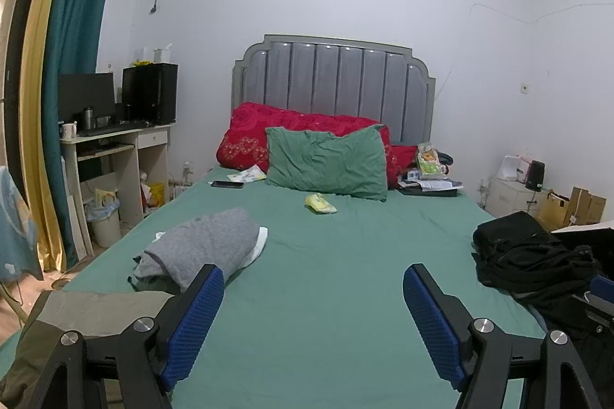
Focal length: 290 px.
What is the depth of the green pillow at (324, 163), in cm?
152.2
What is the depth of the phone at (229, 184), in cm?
150.4
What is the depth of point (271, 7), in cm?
178.1
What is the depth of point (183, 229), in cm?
64.7
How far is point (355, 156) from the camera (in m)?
1.38
